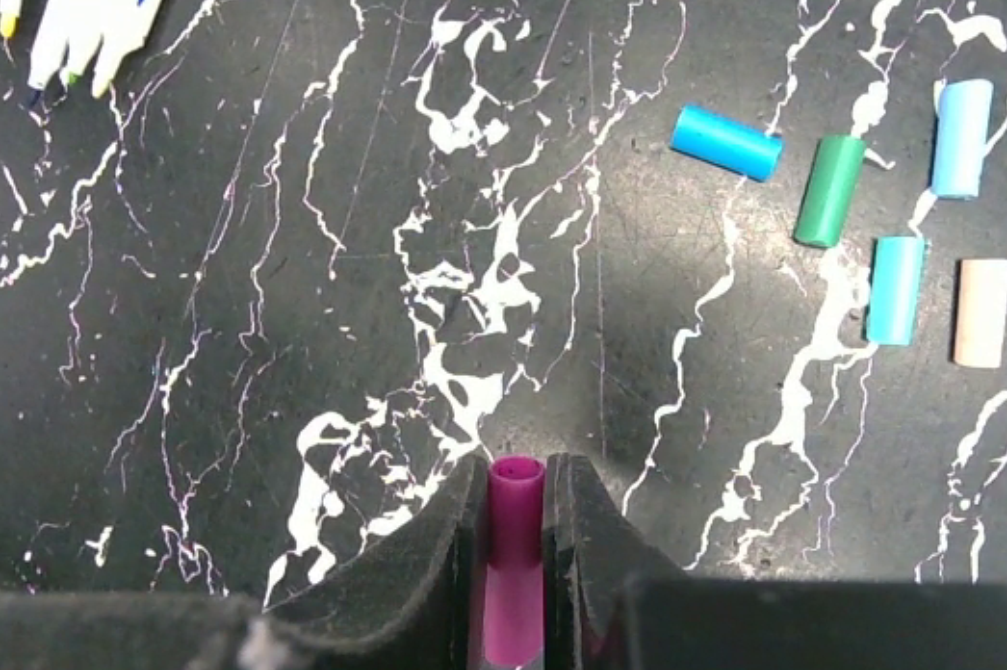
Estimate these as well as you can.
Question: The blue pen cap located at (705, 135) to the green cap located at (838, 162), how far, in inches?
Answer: I'd say 1.5 in.

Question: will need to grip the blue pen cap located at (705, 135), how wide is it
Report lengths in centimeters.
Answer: 1.2 cm wide.

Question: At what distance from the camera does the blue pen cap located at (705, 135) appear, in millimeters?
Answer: Estimated at 215 mm.

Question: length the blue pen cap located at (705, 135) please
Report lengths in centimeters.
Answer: That's around 3.0 cm.

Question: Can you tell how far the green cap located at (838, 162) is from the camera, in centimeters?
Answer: Looks like 20.9 cm.

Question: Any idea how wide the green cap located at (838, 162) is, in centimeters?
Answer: I'd put it at 1.3 cm.

